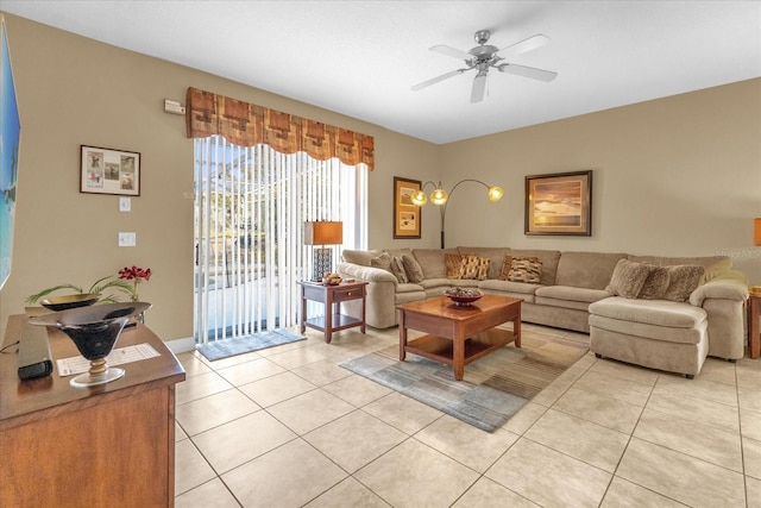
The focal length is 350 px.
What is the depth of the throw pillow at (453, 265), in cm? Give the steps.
Edge pixels: (453, 252), (453, 278)
Real size ≈ 40.0 cm
Size in pixels = 278 − 252 = 26 px
Depth = focal length × real size ÷ size in pixels = 350 × 40.0 ÷ 26 = 538.5 cm
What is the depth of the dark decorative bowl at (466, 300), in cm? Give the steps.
Edge pixels: (445, 295), (482, 296)
Real size ≈ 34.4 cm
Size in pixels = √((482 − 445)² + (296 − 295)²) = 37 px
Depth = focal length × real size ÷ size in pixels = 350 × 34.4 ÷ 37 = 325.4 cm
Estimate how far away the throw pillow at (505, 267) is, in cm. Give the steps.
Edge pixels: (508, 255), (503, 280)
Real size ≈ 36.9 cm
Size in pixels = √((508 − 503)² + (280 − 255)²) = 25 px
Depth = focal length × real size ÷ size in pixels = 350 × 36.9 ÷ 25 = 516.6 cm
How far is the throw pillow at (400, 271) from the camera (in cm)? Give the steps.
Edge pixels: (393, 255), (403, 283)
Real size ≈ 40.0 cm
Size in pixels = √((403 − 393)² + (283 − 255)²) = 30 px
Depth = focal length × real size ÷ size in pixels = 350 × 40.0 ÷ 30 = 466.7 cm
